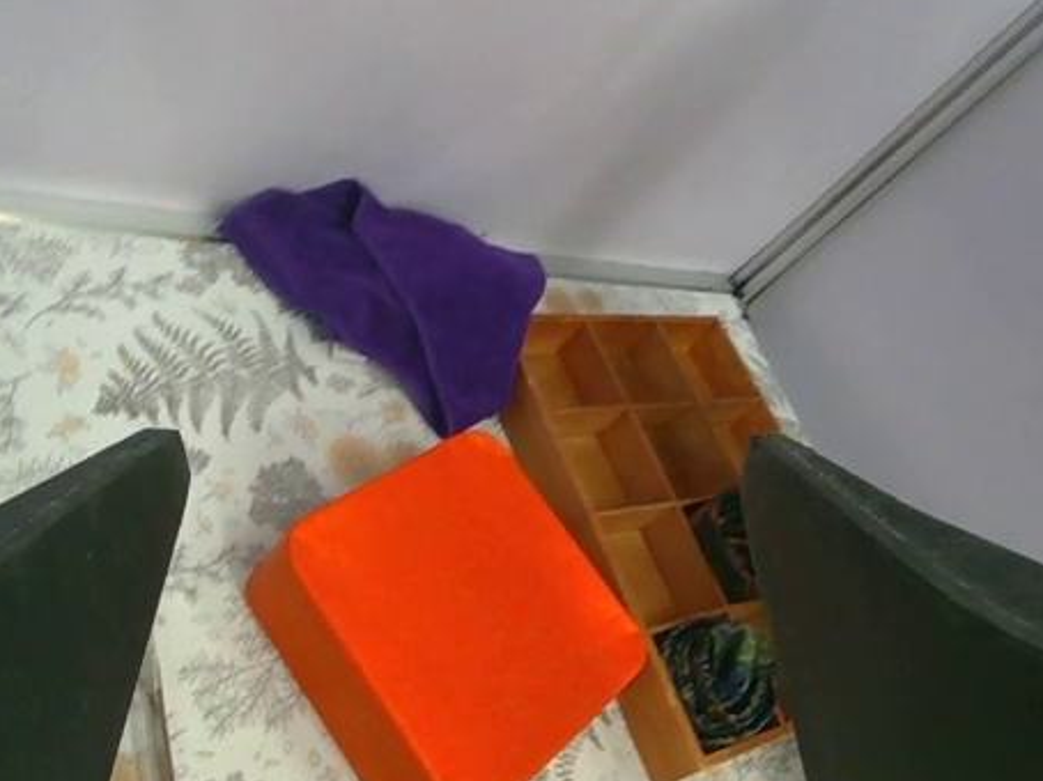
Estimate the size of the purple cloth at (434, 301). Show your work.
Real size ~ 21.0 cm
Endpoints: (306, 191), (514, 369)
Apparent size = sqrt((514 - 306)**2 + (369 - 191)**2) = 274 px
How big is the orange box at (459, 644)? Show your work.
Real size ~ 18.2 cm
Endpoints: (356, 489), (541, 766)
Apparent size = sqrt((541 - 356)**2 + (766 - 489)**2) = 333 px
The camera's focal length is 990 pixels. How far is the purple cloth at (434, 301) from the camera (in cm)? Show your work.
Depth = focal length * real size / apparent size = 990 * 21.0 / 274 = 75.9 cm
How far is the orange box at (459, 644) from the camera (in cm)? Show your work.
Depth = focal length * real size / apparent size = 990 * 18.2 / 333 = 54.1 cm
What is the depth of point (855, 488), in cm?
11.7
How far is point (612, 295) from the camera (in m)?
0.947
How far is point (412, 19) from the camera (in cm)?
65.4
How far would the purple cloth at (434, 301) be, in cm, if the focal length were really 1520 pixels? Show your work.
Depth = focal length * real size / apparent size = 1520 * 21.0 / 274 = 116.5 cm
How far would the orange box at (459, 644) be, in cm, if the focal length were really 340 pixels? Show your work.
Depth = focal length * real size / apparent size = 340 * 18.2 / 333 = 18.6 cm
